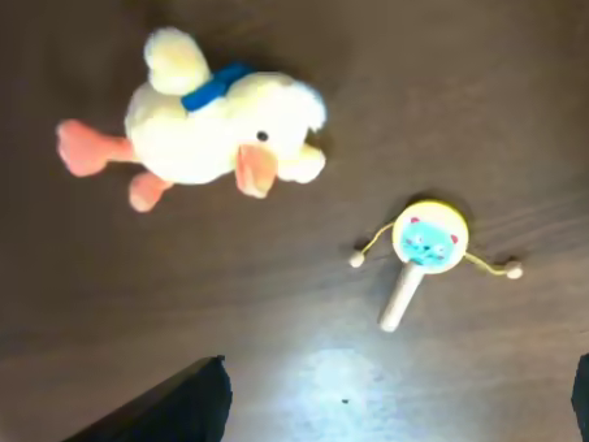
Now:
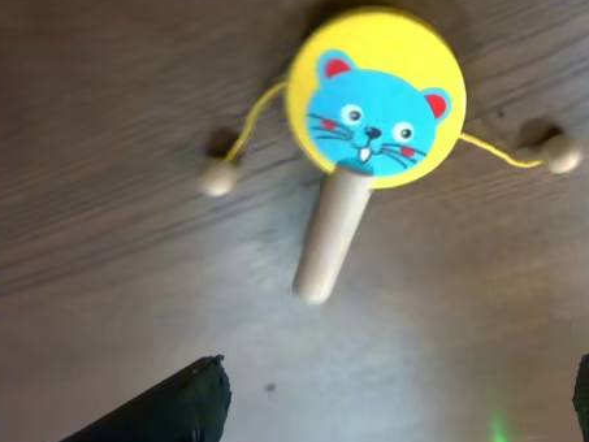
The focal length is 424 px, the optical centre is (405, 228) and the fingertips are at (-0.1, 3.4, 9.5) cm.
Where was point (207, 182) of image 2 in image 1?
[351, 260]
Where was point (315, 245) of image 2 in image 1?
[392, 298]
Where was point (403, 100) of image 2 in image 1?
[441, 236]
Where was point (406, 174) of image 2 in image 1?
[439, 268]
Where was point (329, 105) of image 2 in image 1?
[410, 234]
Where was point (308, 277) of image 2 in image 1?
[385, 316]
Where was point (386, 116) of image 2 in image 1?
[433, 241]
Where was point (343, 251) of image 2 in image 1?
[406, 303]
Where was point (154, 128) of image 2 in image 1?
[335, 233]
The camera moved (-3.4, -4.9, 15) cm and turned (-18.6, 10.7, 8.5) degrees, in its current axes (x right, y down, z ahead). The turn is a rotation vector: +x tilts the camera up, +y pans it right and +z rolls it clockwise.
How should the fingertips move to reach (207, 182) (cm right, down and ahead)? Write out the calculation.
Same point in image 1: (351, 260)
Lens distortion: small
Corrected for the turn = (351, 260) rotated by (18.6, -10.7, -8.5) degrees = (260, 133)
Parallax in x = 260 - 207 = 53 px
Pixels from centre = 260 - 405 = -145 px
Depth = (focal length × move right - pixels from centre × move ahead) / parallax = (424 × (-3.4) - (-145) × 15) / 53 = (-1441.6 - (-2175)) / 53 = 733.4 / 53 = 13.8 cm
Right of the camera = (x - centre x) × depth / focal length = (207 - 405) × 13.8 / 424 = -6.4 cm
Down from the camera = (y - centre y) × depth / focal length = (182 - 228) × 13.8 / 424 = -1.5 cm
From the fingertips = (right, down, depth) - fingertips = (-6.4, -1.5, 13.8) - (-0.1, 3.4, 9.5) = (-6.3, -4.9, 4.3) cm
Would the fingertips close on that exact spot? no
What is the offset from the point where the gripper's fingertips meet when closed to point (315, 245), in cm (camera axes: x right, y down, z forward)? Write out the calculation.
Same point in image 1: (392, 298)
Lens distortion: small
Corrected for the turn = (392, 298) rotated by (18.6, -10.7, -8.5) degrees = (311, 167)
Parallax in y = 167 - 245 = -78 px
Pixels from centre = 167 - 228 = -61 px
Depth = (focal length × move down - pixels from centre × move ahead) / parallax = (424 × (-4.9) - (-61) × 15) / (-78) = (-2077.6 - (-915)) / (-78) = -1162.6 / (-78) = 14.9 cm
Right of the camera = (x - centre x) × depth / focal length = (315 - 405) × 14.9 / 424 = -3.2 cm
Down from the camera = (y - centre y) × depth / focal length = (245 - 228) × 14.9 / 424 = 0.6 cm
From the fingertips = (right, down, depth) - fingertips = (-3.2, 0.6, 14.9) - (-0.1, 3.4, 9.5) = (-3.1, -2.8, 5.4) cm
Would the fingertips close on that exact spot? no
